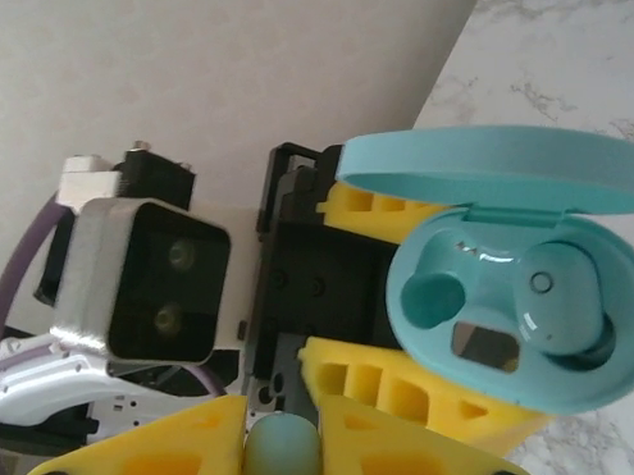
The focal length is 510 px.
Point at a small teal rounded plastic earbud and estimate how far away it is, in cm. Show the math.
Location: (559, 307)
Endpoints: (550, 244), (566, 355)
Span in pixels = sqrt((566 - 550)^2 + (355 - 244)^2) = 112 px
Real span ≈ 2.1 cm
Depth = focal length * real span / span in pixels = 510 * 2.1 / 112 = 9.6 cm
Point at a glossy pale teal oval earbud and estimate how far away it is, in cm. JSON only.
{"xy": [283, 448], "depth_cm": 8.1}
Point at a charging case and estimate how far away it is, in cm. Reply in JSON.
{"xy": [460, 170], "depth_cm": 8.1}
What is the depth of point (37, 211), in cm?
67.7
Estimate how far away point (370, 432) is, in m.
0.074
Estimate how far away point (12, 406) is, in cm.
38.6
